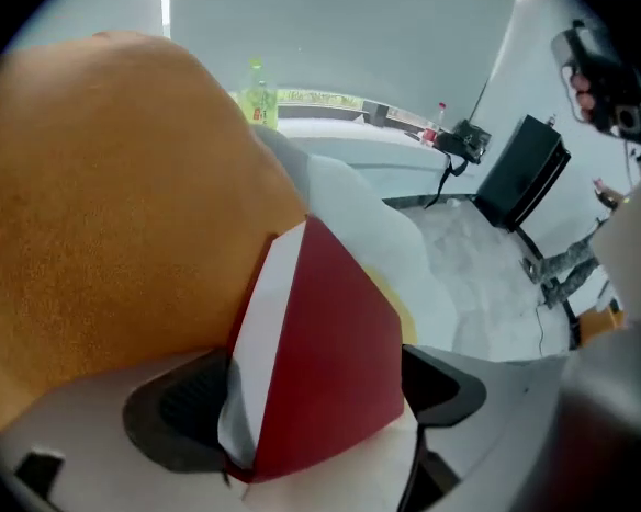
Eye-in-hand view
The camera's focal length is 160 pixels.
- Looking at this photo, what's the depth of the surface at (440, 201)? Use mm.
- 1082 millimeters
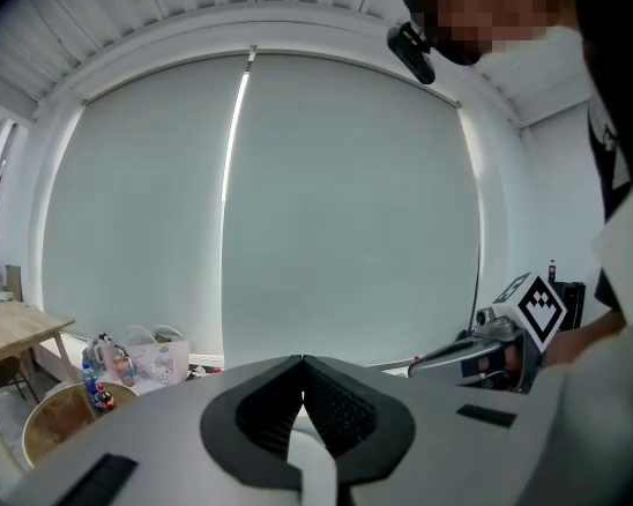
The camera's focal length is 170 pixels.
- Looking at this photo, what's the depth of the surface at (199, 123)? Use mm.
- 780 millimeters
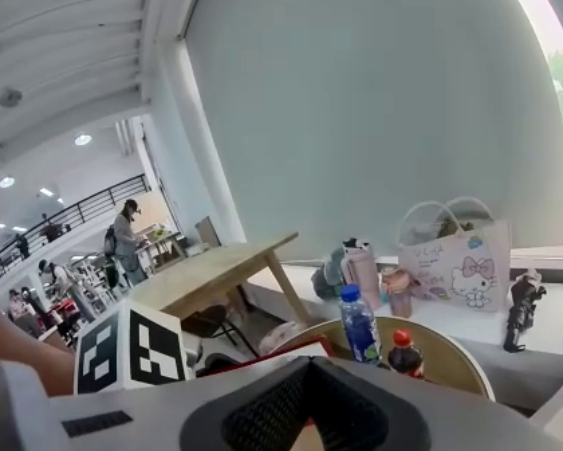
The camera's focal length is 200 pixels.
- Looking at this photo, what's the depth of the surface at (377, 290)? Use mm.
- 614 millimeters
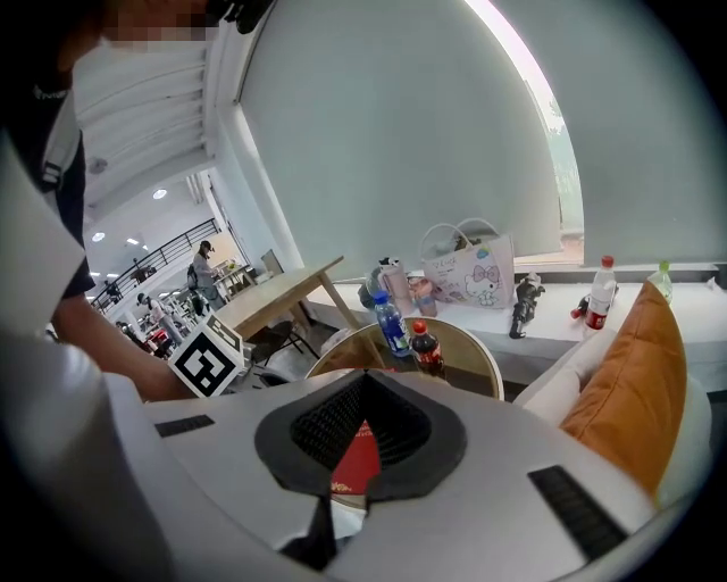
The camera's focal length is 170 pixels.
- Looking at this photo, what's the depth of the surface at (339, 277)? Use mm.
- 1425 millimeters
